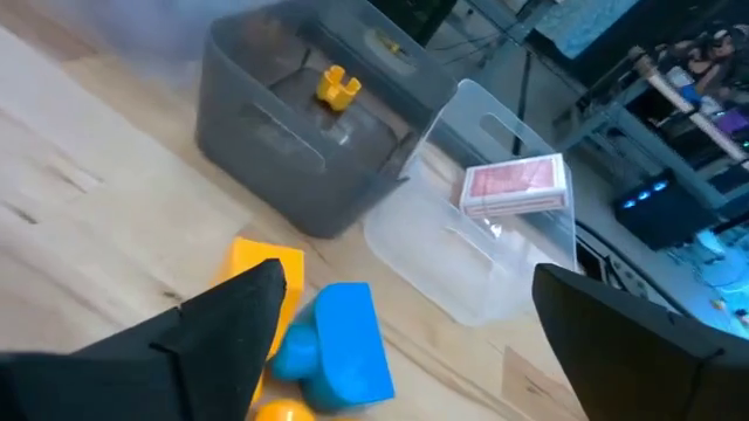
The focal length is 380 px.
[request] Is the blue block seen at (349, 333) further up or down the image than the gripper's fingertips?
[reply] down
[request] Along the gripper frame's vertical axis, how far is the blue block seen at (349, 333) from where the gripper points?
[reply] 7.5 cm down
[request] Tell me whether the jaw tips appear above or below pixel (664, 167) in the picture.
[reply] below
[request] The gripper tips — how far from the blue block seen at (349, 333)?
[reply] 10.5 cm
